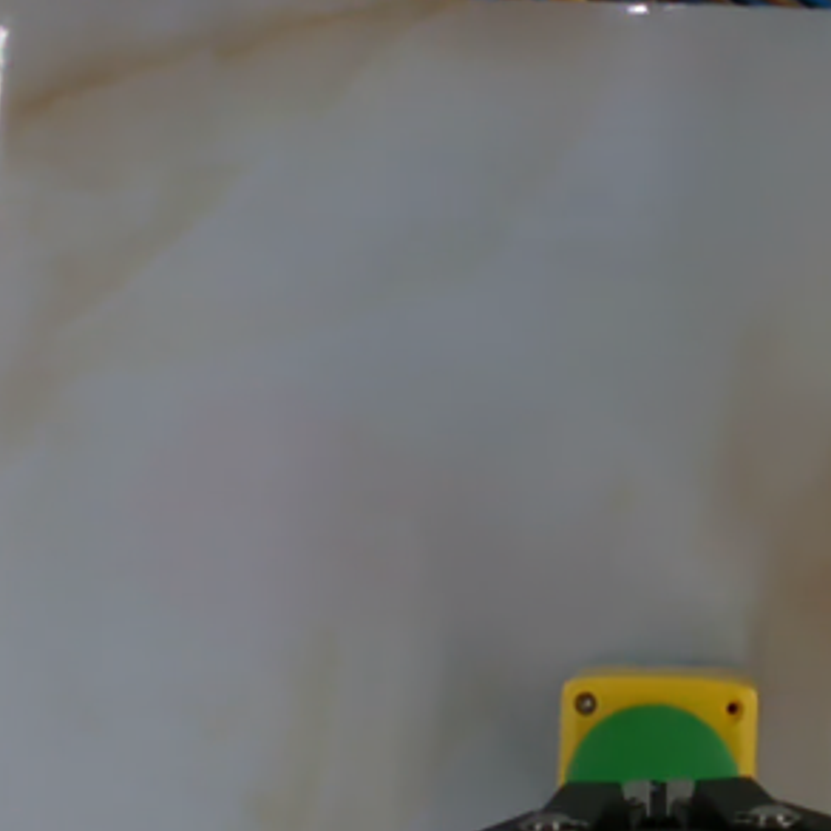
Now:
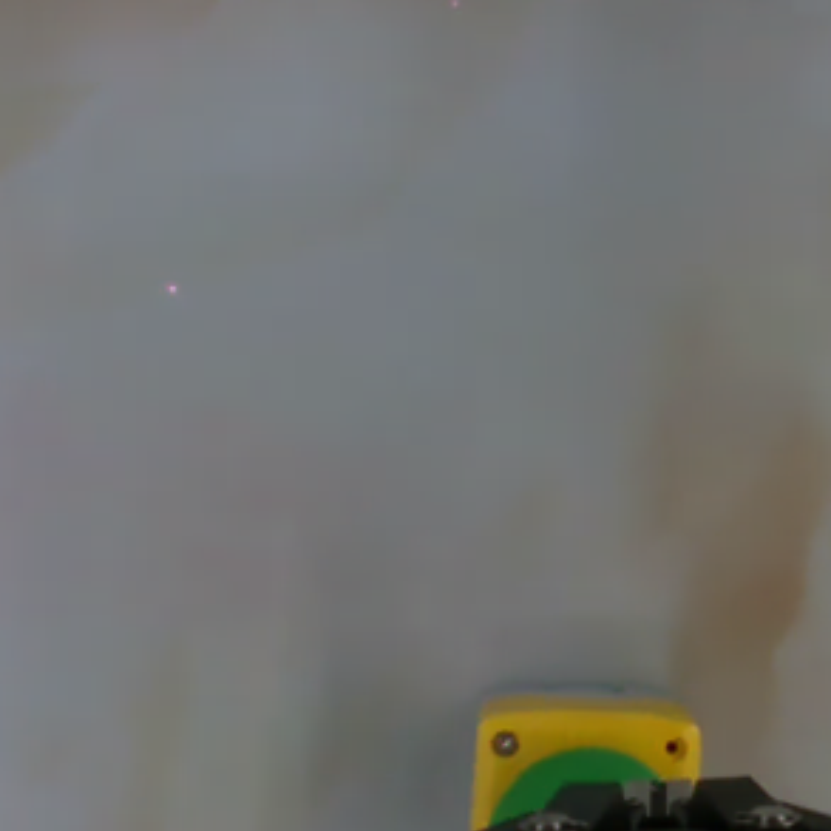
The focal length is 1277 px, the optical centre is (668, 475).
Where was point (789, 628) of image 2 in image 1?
out of view
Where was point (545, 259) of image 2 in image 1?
[628, 285]
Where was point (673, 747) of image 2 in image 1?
[733, 708]
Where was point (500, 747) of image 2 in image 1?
[581, 706]
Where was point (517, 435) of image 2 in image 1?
[606, 439]
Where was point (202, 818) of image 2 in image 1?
[346, 771]
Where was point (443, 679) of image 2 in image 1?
[546, 654]
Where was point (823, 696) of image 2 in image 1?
out of view
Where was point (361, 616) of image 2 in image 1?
[475, 599]
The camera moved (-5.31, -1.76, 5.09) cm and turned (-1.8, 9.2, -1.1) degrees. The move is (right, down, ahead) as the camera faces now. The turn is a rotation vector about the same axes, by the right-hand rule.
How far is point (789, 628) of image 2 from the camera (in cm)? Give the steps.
In image 1: out of view, so can't triangulate
Depth: about 46.6 cm
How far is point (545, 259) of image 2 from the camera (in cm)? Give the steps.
In image 1: (628, 285)
Lens distortion: small
With the camera's turn undone = (628, 285) rotated by (1.8, -9.2, 1.1) degrees = (423, 237)
Shift in x = 423 - 545 = -122 px
Pixels from centre = 423 - 668 = -245 px
Depth = (focal length * move right - pixels from centre * move ahead) / shift = (1277 * (-5.31) - (-245) * 5.09) / (-122) = (-6780.87 - (-1247.05)) / (-122) = -5533.82 / (-122) = 45.4 cm
